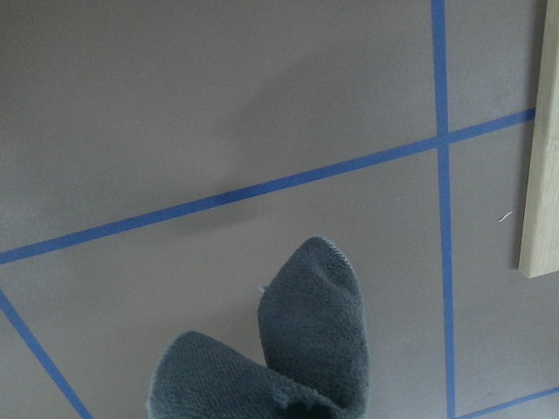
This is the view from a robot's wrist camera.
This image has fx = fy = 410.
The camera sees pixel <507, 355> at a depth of 482mm.
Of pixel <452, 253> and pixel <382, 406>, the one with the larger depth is pixel <382, 406>.
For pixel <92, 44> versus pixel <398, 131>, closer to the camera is pixel <92, 44>.
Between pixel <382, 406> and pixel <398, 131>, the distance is 339mm.
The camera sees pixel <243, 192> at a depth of 334mm.
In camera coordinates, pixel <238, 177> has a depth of 328mm.
